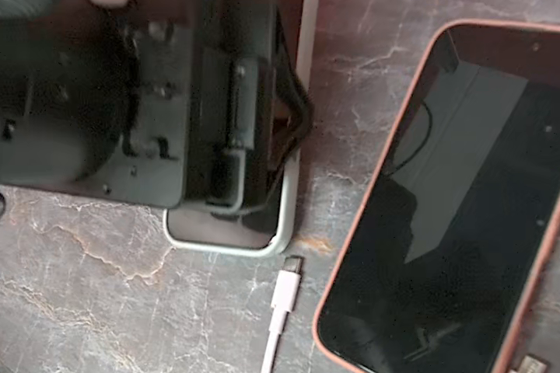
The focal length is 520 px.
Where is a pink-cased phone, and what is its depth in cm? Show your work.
Location: (468, 221)
Edges: (375, 172), (552, 239)
Apparent span = √((552 − 375)² + (239 − 172)²) = 189 px
Physical span ≈ 7.3 cm
Distance from the camera = focal length × physical span ÷ apparent span = 520 × 7.3 ÷ 189 = 20.1 cm
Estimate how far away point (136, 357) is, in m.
0.273
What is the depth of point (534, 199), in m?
0.197
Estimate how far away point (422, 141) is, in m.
0.226
